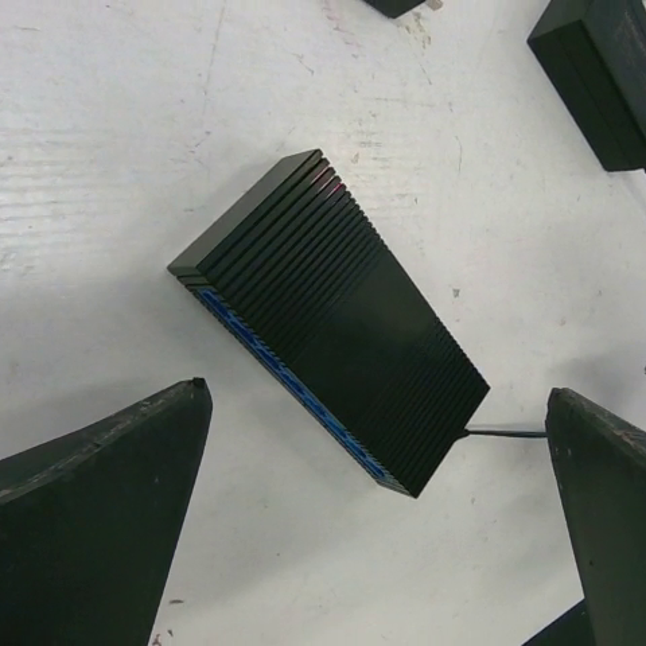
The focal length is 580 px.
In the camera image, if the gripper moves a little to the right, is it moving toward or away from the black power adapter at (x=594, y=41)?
toward

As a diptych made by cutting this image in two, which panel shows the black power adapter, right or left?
right

